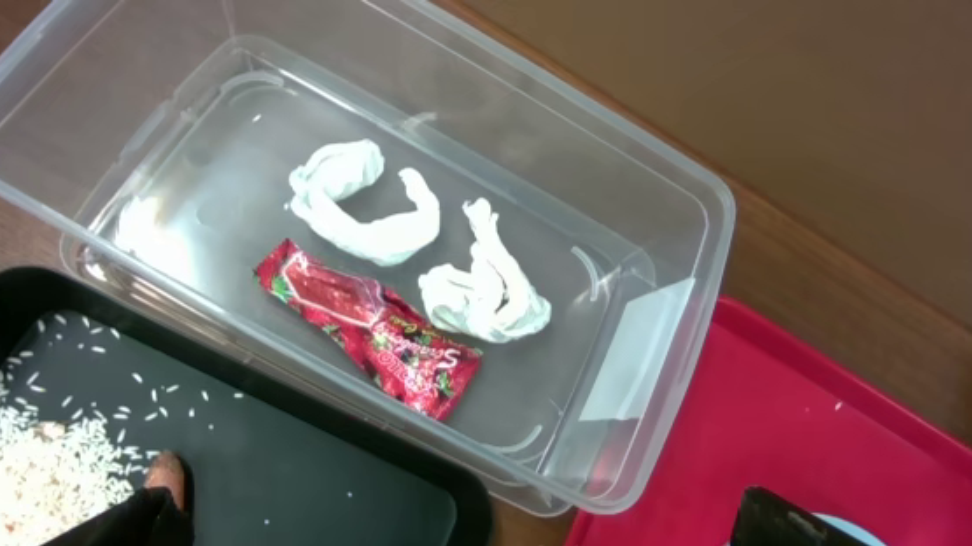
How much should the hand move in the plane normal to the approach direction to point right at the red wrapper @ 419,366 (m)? 0.023 m left / 0.095 m down
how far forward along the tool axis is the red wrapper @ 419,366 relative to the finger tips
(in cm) around 20.6 cm
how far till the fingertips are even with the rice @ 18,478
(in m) around 0.141 m
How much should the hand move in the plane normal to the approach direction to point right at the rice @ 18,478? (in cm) 21.7 cm left / 12.0 cm down
